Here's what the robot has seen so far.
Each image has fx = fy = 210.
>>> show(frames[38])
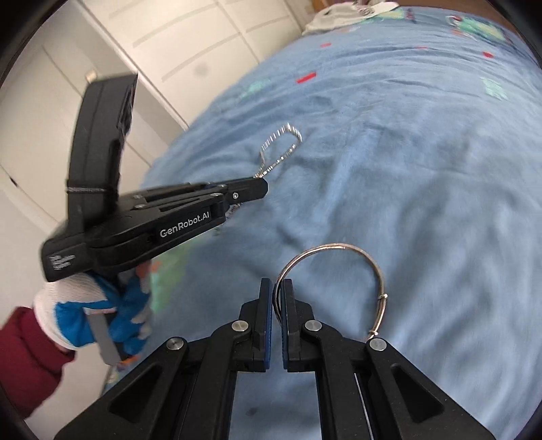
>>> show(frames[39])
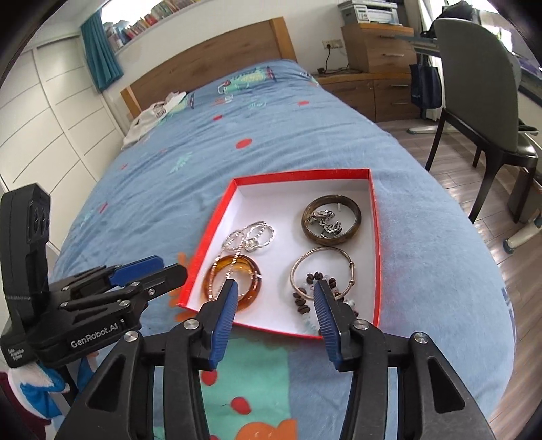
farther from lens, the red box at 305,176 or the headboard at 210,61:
the headboard
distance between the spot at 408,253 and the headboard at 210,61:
183.9 cm
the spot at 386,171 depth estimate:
28.6 cm
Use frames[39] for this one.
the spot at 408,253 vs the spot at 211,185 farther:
the spot at 211,185
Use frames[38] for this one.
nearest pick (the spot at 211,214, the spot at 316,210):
the spot at 211,214
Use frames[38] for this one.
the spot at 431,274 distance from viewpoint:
9.7 cm
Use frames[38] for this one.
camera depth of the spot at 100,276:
7.9 cm
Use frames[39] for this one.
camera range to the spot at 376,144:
34.8 cm
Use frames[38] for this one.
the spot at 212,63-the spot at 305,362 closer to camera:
the spot at 305,362
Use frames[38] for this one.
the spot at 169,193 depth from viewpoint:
15.2 cm
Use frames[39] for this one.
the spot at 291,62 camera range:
110.2 cm
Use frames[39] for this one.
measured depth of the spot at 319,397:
13.2 cm
